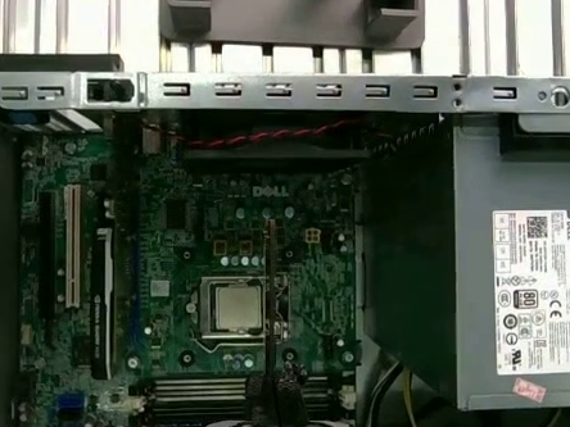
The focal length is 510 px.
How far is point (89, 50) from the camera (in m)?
0.388
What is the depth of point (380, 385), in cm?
37.2
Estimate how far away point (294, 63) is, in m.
0.398
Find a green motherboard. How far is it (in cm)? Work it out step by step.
Position in the image: (144, 293)
Opposite edges: (21, 305), (354, 305)
Span in pixels = 354 - 21 = 333 px
Real span ≈ 24.3 cm
Distance from the camera = focal length * real span / span in pixels = 510 * 24.3 / 333 = 37.2 cm
